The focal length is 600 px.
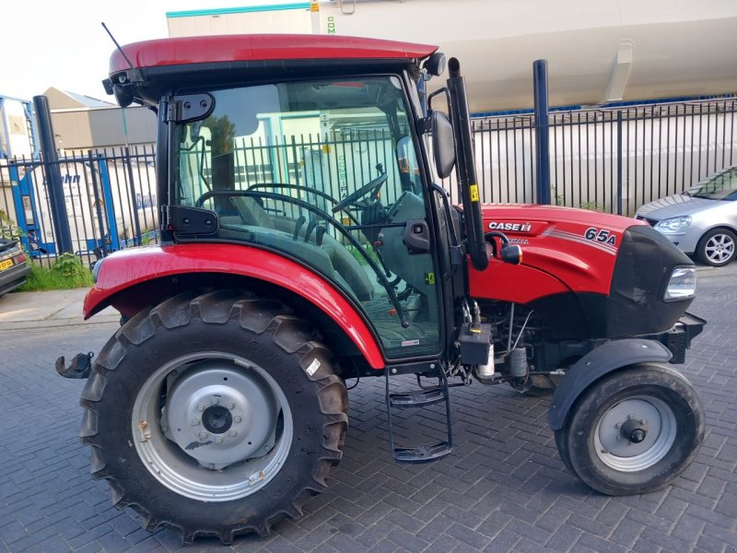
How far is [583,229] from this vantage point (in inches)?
134

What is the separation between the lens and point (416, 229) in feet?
10.2

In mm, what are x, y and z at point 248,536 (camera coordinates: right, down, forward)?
(-618, 1337, 3080)

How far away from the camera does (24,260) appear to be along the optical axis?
9578mm

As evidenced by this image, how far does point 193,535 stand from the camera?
9.80ft

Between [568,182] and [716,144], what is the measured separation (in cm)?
291

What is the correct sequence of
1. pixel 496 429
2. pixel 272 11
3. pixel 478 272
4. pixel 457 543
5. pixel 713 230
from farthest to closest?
pixel 272 11 > pixel 713 230 > pixel 496 429 > pixel 478 272 > pixel 457 543

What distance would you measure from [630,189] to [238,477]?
11608mm

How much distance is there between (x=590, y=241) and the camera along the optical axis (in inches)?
132

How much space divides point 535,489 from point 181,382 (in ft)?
6.58

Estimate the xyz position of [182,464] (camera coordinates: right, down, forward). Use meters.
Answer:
(-0.98, 0.99, 3.15)

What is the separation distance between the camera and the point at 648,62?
35.0ft

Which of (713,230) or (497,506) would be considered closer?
(497,506)

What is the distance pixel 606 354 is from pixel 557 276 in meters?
0.51

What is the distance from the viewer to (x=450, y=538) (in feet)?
9.62

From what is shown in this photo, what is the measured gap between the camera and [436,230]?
3.13 m

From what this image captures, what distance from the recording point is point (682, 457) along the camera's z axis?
3166 millimetres

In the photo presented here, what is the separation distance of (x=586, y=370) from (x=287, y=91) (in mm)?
2077

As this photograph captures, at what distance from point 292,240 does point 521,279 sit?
4.33 ft

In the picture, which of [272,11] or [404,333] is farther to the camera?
[272,11]

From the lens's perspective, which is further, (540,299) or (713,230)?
(713,230)

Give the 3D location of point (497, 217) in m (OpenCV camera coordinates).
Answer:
(0.78, -0.36, 3.62)

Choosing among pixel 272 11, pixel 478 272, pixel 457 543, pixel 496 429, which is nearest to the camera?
pixel 457 543
